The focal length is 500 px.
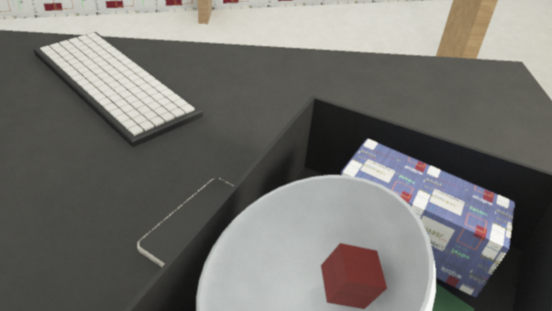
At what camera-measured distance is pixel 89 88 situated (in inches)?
31.99

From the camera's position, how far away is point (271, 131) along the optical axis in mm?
787

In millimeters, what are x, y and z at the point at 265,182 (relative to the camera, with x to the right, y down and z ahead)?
(-13, 31, 585)

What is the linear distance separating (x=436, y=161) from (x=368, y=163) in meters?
0.114

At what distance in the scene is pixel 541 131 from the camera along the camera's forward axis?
84.3 cm

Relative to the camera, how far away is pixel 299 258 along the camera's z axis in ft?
1.652

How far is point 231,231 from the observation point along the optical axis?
1.567 feet

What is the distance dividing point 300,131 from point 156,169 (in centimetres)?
21.3

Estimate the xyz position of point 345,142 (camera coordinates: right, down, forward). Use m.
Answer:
(0.090, -0.017, 0.665)

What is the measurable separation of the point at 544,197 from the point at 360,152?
0.210 metres

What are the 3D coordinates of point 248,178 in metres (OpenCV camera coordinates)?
(-0.030, 0.024, 0.527)

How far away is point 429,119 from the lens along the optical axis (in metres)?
0.846

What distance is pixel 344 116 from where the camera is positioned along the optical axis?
2.112ft

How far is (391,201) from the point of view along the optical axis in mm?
434

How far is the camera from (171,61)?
0.936 metres
